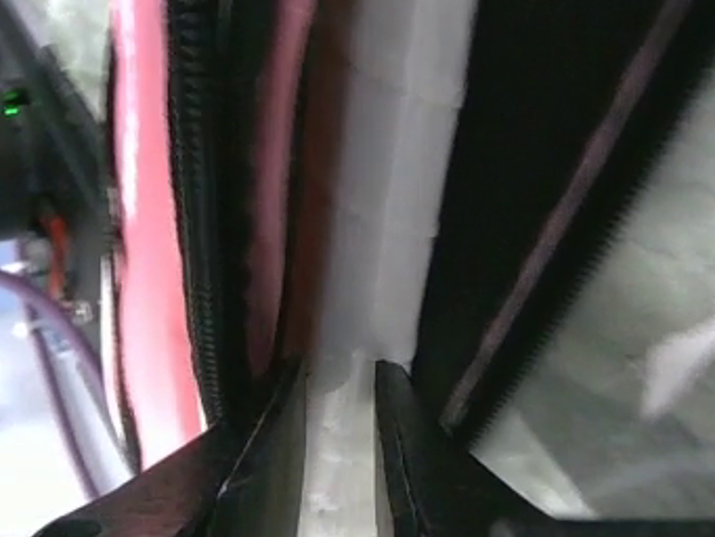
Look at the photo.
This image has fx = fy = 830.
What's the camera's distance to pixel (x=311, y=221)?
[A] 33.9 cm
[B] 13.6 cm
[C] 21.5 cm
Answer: [B]
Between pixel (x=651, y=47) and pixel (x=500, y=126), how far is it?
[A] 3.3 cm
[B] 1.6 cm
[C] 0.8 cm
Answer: [A]
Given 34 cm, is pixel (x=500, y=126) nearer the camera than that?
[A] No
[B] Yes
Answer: [B]
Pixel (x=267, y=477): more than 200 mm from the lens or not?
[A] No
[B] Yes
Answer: [A]
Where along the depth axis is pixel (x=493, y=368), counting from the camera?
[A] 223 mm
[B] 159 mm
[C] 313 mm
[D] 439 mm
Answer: [B]
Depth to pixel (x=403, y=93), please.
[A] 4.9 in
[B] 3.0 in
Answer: [A]
